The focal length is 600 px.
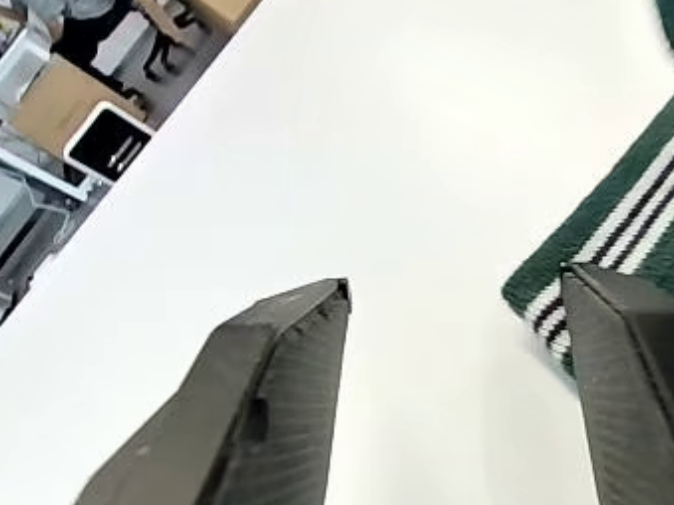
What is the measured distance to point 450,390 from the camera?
0.154 m

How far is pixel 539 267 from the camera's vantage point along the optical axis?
14.6 cm

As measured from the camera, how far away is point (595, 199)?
0.144m

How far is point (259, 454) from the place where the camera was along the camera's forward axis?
0.064m

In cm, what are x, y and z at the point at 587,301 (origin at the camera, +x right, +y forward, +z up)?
(3.7, 8.6, -0.7)

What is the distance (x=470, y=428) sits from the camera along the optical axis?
0.143 m

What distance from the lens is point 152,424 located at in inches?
2.57

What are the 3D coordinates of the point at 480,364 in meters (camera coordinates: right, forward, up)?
(0.037, 0.151, -0.029)

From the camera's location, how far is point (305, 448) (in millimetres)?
76

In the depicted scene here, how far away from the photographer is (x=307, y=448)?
77 mm

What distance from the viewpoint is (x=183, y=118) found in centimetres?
49.2

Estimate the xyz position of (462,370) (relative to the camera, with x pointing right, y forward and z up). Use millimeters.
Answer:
(33, 154, -31)
